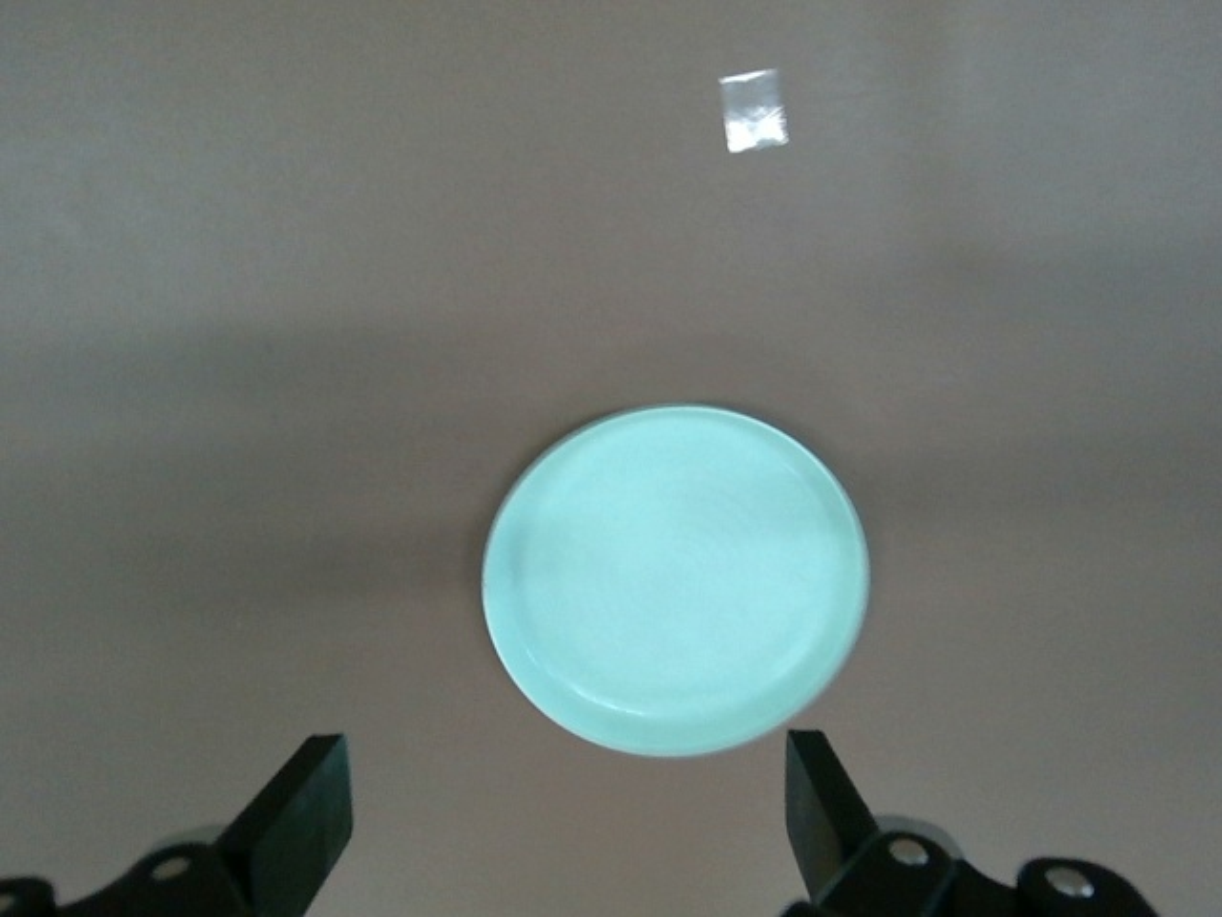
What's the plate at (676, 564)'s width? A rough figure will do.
Something like 0.19 m.

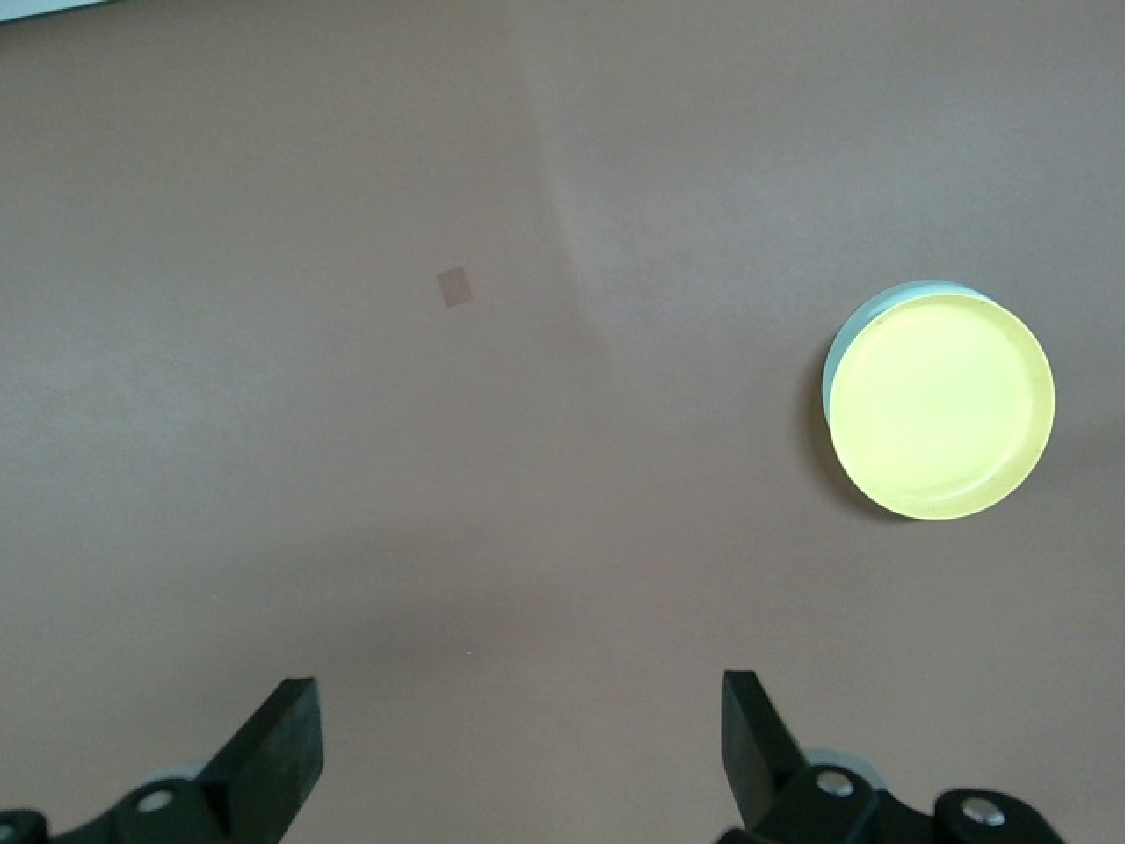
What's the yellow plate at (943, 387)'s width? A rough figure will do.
Something like 0.19 m.

